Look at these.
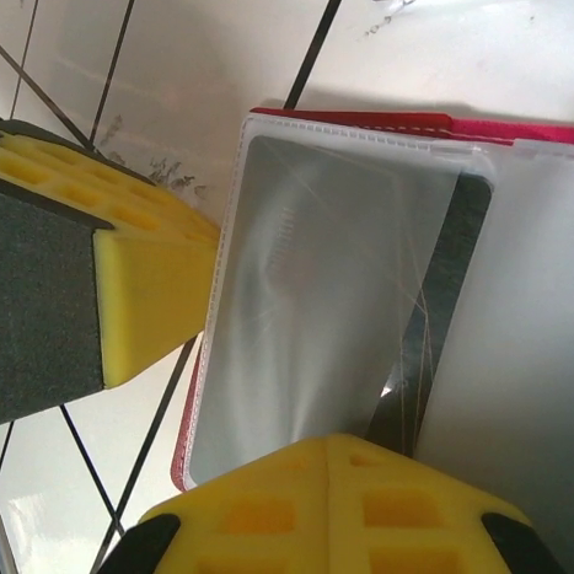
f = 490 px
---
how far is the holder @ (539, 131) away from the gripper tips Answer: It's 0.070 m.
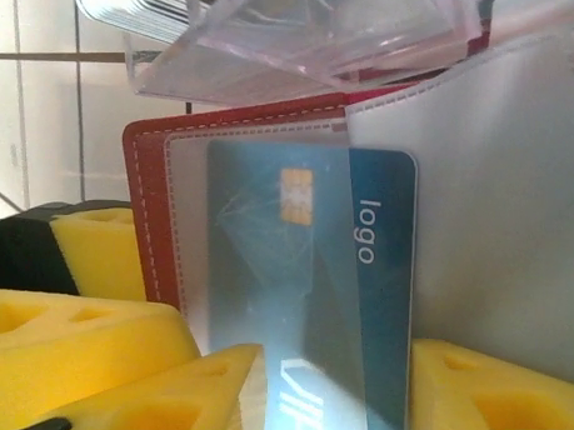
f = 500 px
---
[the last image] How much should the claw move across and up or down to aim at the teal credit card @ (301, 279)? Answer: 0.007 m left and 0.013 m up, roughly.
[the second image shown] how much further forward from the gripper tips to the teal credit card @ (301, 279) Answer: Roughly 0.010 m.
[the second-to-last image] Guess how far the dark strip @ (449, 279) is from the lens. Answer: It's 0.085 m away.
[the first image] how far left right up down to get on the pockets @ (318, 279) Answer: Just 0.002 m left and 0.028 m up.
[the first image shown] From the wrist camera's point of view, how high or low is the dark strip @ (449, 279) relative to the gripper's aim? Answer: Estimate: 0.035 m up.
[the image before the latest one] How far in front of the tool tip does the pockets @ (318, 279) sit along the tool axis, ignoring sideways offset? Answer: About 0.023 m along the axis.
